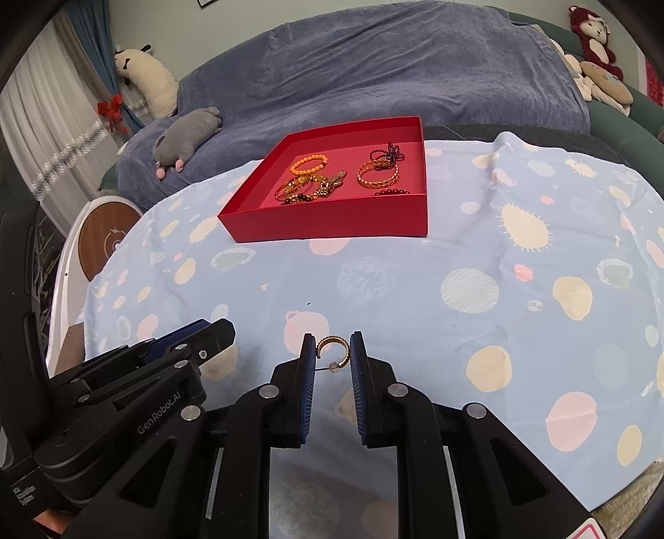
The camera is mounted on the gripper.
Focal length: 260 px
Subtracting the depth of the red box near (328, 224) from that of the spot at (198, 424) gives -203 millimetres.
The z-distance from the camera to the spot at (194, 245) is 365 millimetres.
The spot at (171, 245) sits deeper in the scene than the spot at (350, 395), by 228 millimetres.
